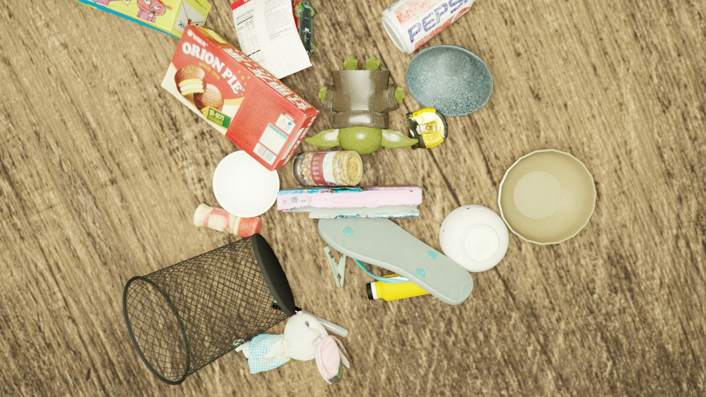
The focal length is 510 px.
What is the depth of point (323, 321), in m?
0.872
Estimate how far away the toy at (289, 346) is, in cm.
85.4
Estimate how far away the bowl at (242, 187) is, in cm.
85.0
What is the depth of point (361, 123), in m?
0.771
